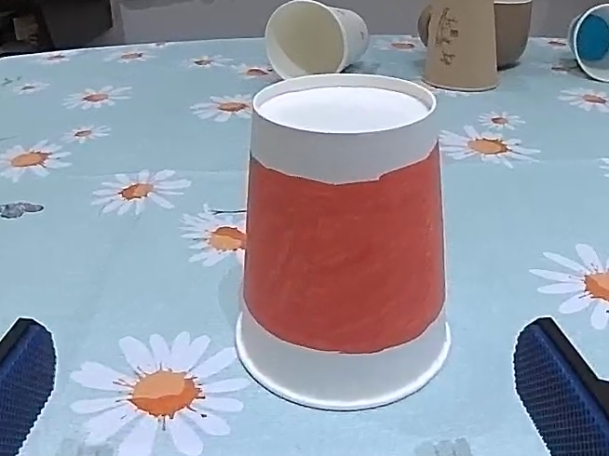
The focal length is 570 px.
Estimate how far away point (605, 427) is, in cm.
7.2
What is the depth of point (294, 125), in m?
0.148
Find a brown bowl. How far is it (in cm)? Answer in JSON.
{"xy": [510, 27], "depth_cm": 49.3}
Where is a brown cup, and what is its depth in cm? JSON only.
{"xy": [460, 37], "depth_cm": 45.0}
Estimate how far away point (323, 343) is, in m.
0.163
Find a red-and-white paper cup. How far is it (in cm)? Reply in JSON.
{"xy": [344, 270], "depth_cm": 15.4}
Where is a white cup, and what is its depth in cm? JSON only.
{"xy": [310, 37], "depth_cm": 47.3}
